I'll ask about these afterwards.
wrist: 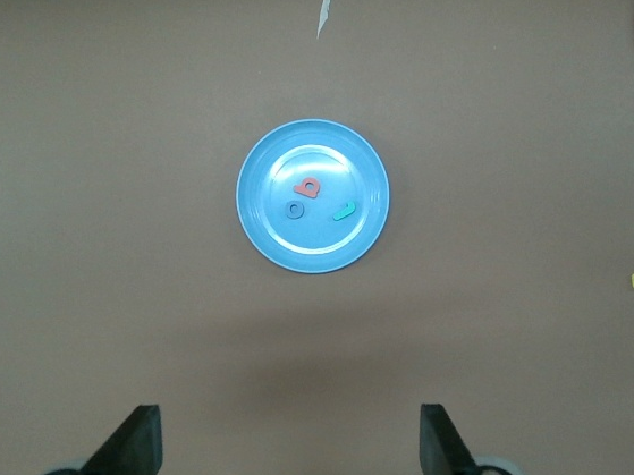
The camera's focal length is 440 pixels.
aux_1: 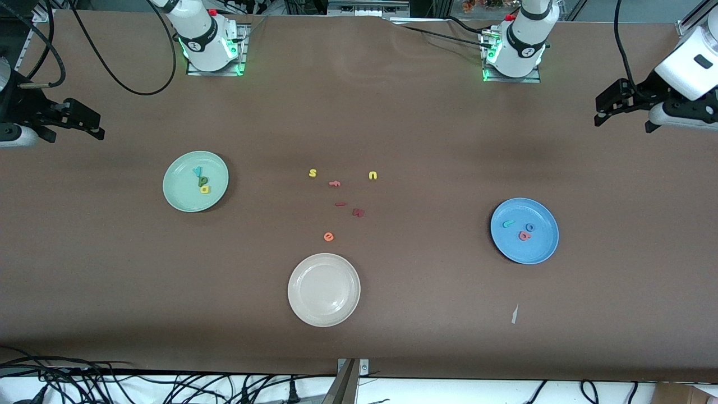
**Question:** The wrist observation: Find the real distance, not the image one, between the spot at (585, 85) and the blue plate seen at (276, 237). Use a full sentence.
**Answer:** The real-world distance between the spot at (585, 85) and the blue plate seen at (276, 237) is approximately 461 mm.

